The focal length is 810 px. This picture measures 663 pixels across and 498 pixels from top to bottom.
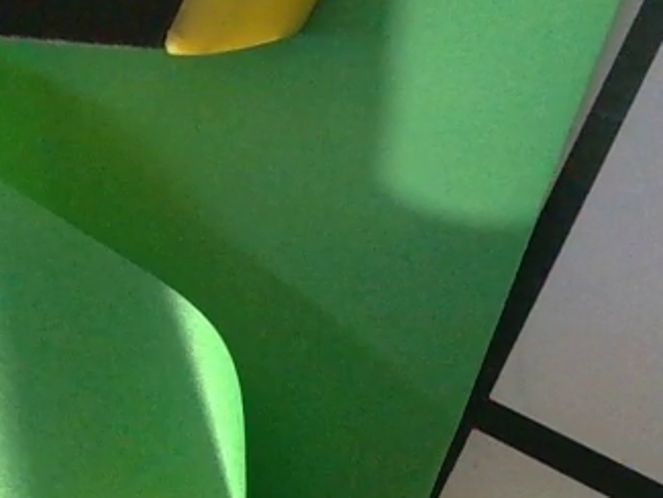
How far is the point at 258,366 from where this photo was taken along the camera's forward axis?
0.337ft

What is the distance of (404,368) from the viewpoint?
99mm

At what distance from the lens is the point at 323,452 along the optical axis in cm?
10.0

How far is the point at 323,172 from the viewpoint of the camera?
0.105 meters

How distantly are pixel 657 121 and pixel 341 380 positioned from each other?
0.048 m

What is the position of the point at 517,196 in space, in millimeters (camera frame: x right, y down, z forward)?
(22, -6, 100)

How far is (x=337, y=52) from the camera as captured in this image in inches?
4.17

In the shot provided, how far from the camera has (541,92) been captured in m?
0.100

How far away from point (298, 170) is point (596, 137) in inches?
1.41

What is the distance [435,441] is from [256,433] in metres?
0.022

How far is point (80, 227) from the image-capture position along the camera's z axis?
109mm

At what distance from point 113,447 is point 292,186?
0.041 meters

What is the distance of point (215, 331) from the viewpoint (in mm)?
103

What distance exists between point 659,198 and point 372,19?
0.041 meters

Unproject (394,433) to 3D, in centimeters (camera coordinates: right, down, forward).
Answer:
(0.7, 2.2, 9.9)

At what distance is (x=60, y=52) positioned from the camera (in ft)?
0.378

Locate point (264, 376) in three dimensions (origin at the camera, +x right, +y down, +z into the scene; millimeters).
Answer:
(-9, 16, 102)

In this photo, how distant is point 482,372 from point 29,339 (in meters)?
0.060
